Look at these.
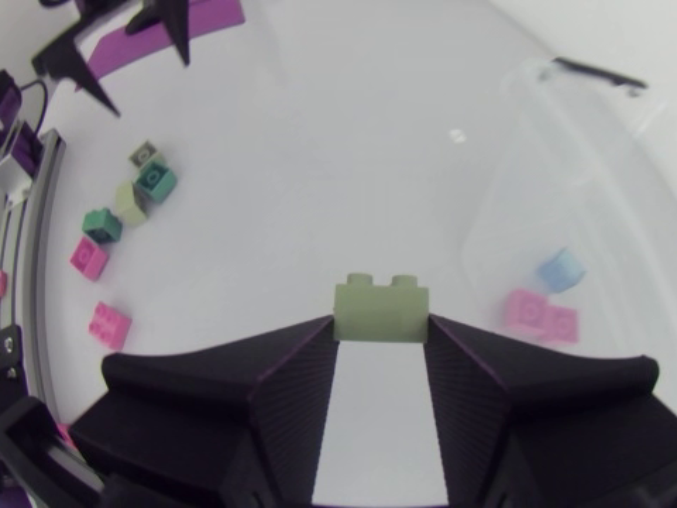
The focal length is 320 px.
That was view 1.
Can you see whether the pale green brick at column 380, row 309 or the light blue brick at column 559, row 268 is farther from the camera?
light blue brick
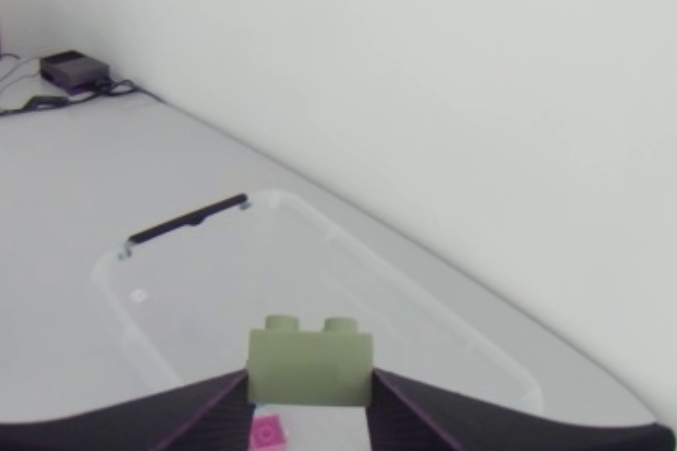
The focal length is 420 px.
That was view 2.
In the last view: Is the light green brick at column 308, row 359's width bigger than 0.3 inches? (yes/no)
Yes
